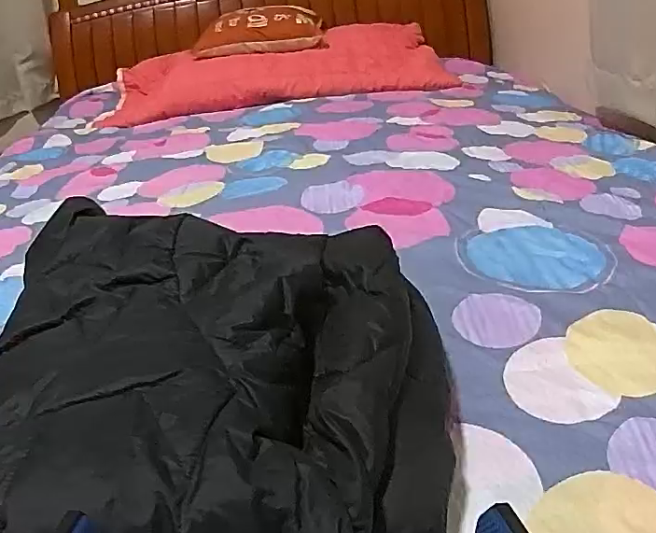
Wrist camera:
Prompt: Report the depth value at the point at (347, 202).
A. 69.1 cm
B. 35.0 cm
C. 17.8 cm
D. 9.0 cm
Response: A.

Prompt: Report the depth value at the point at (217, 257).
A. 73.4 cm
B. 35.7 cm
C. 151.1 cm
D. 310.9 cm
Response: B.

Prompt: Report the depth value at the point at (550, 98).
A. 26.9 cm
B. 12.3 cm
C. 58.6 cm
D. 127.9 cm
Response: D.

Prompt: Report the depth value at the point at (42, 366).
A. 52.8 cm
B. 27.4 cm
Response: B.

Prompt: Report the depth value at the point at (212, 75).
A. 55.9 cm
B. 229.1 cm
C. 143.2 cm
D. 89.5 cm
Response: C.

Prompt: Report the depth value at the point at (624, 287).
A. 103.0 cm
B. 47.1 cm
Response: B.

